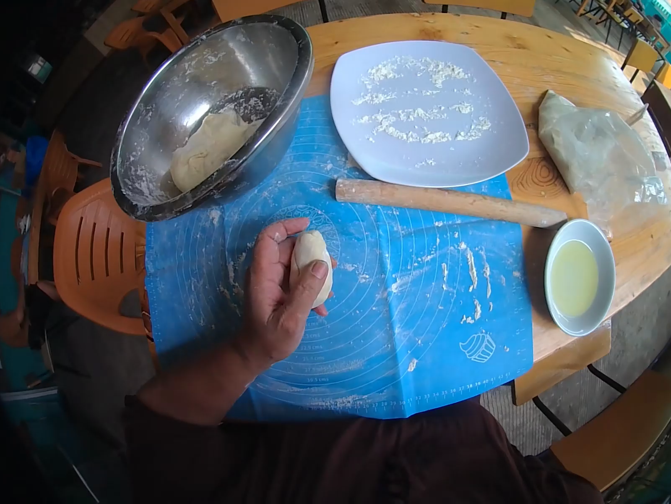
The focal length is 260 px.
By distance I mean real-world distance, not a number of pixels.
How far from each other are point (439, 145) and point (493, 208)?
0.096 metres

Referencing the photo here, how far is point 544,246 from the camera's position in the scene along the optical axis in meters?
0.231

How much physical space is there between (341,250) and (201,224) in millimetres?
183

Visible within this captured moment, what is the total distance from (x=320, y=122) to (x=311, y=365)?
283 millimetres

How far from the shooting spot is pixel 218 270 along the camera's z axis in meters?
0.287

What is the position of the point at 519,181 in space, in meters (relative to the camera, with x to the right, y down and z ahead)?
(0.219, -0.085, 0.243)

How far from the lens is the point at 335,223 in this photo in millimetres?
270

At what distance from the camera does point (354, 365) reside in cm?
25.3

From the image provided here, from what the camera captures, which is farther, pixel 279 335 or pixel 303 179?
pixel 303 179

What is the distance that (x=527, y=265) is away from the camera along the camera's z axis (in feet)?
0.760

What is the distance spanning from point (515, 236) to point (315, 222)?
225 mm

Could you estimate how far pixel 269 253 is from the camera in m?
0.218

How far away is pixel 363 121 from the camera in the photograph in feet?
0.899

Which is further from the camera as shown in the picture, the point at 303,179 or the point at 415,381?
the point at 303,179

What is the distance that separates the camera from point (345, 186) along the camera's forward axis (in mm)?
251

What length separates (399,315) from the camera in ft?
0.827

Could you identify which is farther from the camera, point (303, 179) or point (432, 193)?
point (303, 179)

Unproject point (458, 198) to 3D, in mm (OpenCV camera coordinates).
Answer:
(121, -53, 233)

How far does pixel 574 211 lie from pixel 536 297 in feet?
0.439

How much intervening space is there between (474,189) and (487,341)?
0.560 feet

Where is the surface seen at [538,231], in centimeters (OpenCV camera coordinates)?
(23.5, -2.4, 23.3)
